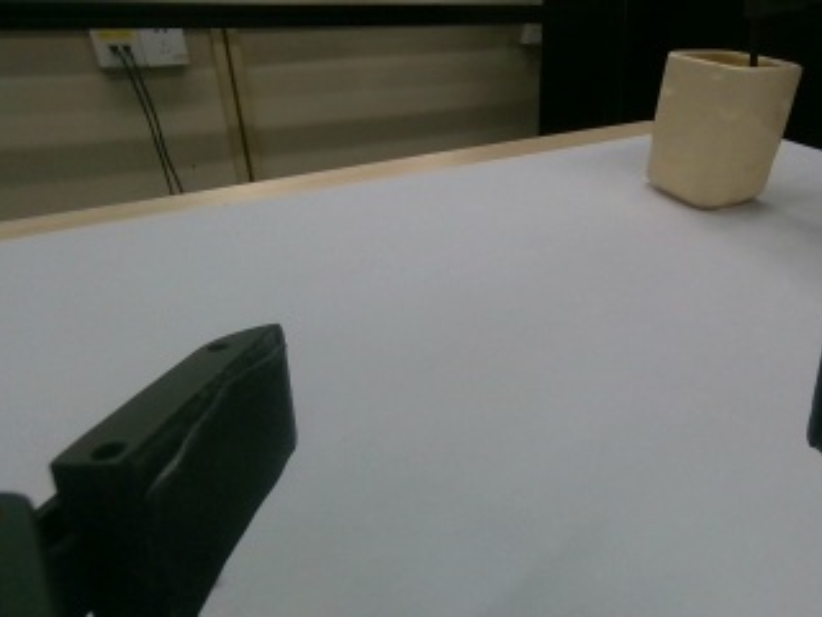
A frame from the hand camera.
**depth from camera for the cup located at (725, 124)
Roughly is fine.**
Depth: 41 centimeters.

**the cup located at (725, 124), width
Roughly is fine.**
Roughly 10 centimeters.

